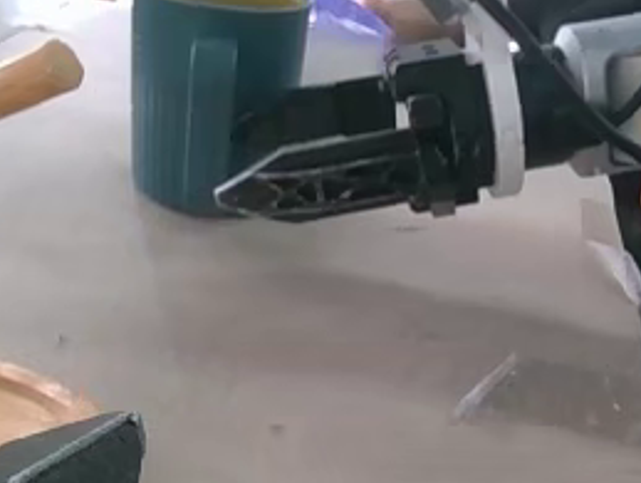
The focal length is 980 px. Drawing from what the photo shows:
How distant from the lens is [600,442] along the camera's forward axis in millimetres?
325

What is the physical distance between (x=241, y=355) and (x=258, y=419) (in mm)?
39

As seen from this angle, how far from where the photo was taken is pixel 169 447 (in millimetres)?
297

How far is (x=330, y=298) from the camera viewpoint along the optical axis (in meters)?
0.397

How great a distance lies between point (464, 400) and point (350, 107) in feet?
0.434

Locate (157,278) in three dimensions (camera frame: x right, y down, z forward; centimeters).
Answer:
(-6.4, 1.6, 39.6)

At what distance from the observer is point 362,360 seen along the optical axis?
0.356 m

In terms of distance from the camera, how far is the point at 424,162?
36.3cm

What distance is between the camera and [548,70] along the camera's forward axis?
0.363 meters

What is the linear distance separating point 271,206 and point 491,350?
10.1cm

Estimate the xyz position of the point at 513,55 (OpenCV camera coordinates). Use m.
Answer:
(0.071, -0.067, 0.368)

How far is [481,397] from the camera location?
342mm

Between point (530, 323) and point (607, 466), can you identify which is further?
point (530, 323)

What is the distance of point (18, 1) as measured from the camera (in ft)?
2.445

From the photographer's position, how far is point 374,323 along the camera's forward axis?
38.2 cm

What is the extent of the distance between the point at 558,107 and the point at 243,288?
0.140 metres

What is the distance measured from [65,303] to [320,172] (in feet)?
0.348

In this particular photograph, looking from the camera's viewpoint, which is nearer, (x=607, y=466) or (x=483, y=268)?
(x=607, y=466)

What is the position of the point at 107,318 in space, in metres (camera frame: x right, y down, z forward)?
(-0.077, 0.029, 0.363)

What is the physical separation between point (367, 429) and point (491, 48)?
144mm
